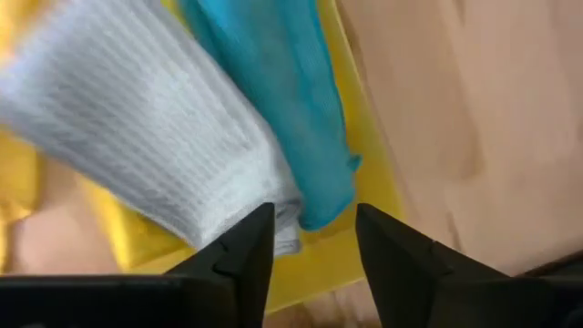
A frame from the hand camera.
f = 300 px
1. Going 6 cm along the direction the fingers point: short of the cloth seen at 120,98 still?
Nope.
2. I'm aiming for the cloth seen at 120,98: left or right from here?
Confirmed: left.
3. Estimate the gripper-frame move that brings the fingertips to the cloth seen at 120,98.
Shift 8.7 cm left, 3.9 cm up and 3.5 cm forward.
